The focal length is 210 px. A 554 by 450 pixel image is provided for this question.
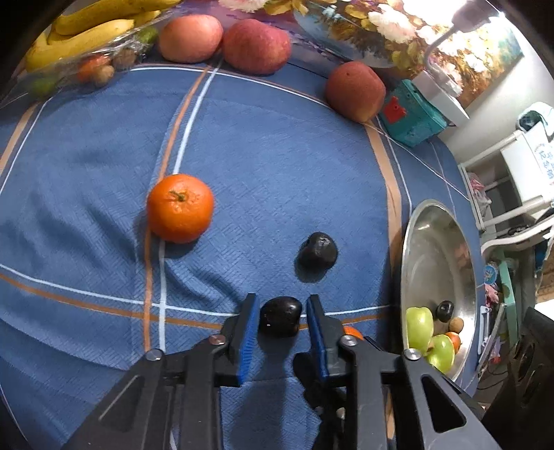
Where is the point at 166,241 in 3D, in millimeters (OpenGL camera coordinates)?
(-68, 1, -113)

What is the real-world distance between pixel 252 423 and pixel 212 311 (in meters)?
0.087

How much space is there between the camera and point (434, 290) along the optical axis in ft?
0.717

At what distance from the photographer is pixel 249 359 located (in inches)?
3.21

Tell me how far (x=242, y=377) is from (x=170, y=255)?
0.265ft

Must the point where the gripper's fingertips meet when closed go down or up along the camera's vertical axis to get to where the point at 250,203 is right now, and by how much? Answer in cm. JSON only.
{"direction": "up", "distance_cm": 6.2}

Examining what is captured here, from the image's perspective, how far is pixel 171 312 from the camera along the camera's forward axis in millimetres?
108

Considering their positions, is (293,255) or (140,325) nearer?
(140,325)

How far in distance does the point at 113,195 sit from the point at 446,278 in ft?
1.263

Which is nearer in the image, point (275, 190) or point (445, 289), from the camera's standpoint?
point (275, 190)

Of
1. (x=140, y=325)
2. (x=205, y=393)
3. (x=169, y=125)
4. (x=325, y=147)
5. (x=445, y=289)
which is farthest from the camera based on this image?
(x=445, y=289)

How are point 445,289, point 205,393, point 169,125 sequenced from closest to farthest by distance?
point 205,393, point 169,125, point 445,289

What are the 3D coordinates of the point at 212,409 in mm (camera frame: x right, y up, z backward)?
(-19, -47, -45)

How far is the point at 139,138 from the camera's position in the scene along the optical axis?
0.120 m

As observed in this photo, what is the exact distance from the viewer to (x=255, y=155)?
0.506 feet

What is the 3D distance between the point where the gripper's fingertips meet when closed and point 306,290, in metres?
0.024

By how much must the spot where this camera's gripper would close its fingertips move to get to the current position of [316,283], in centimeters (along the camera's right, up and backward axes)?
(2.6, 0.5, -2.0)

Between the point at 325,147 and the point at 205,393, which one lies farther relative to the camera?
the point at 325,147

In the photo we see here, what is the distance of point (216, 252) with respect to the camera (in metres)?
0.128

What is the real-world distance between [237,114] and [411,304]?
25.5cm

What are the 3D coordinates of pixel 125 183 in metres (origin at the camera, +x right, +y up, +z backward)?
(-0.104, 0.040, -0.111)

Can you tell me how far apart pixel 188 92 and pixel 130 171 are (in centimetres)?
9.5

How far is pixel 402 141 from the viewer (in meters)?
0.267

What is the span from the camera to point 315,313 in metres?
0.101

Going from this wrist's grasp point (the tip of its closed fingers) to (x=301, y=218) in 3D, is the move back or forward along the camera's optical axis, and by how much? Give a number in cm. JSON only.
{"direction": "forward", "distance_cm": 2.7}

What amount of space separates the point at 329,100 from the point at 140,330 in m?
0.288

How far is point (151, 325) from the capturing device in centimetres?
10.1
